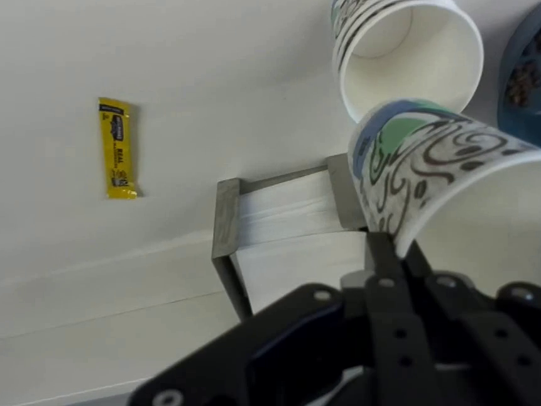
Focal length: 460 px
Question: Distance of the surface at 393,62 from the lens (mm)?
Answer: 353 millimeters.

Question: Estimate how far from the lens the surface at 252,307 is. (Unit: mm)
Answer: 469 millimeters.

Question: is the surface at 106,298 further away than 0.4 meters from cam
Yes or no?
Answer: Yes.

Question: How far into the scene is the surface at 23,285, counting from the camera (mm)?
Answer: 580 millimeters.

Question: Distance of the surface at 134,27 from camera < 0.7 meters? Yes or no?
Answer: Yes.

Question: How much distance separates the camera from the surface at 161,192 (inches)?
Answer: 19.6 inches.

